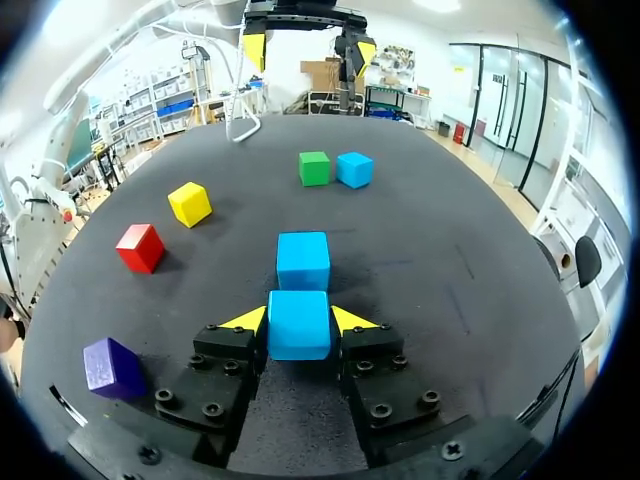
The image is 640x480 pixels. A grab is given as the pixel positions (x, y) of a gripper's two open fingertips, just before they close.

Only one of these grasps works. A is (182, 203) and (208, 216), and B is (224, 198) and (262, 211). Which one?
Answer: A

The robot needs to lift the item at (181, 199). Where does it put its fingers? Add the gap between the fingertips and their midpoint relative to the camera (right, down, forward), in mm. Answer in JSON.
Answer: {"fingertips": [[167, 235], [225, 196]], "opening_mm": 74, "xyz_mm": [-106, -17, 187]}

